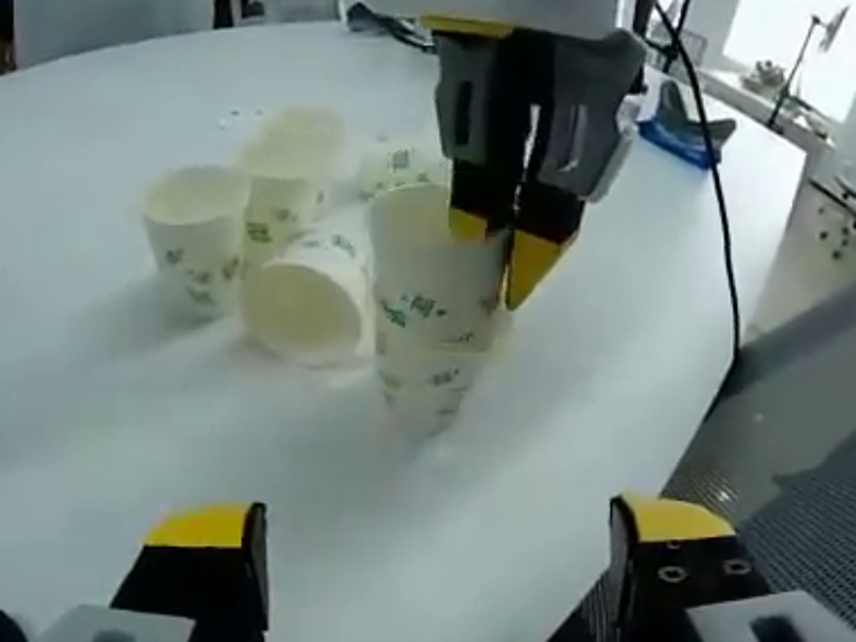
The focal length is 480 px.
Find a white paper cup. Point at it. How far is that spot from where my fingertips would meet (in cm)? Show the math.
Where the fingertips would meet: at (425, 464), depth: about 12.4 cm
White paper cup: at (435, 283), depth: about 20.0 cm
Forward = object depth - fingertip depth = 20.0 - 12.4 = 7.6 cm
Right of the fingertips: about 0.3 cm
Down from the fingertips: about -4.9 cm
Straight-line distance = sqrt(forward^2 + right^2 + down^2) = sqrt(7.6^2 + 0.3^2 + (-4.9)^2) = 9.0 cm
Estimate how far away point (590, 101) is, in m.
0.16
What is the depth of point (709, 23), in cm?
407.1
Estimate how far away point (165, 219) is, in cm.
24.5
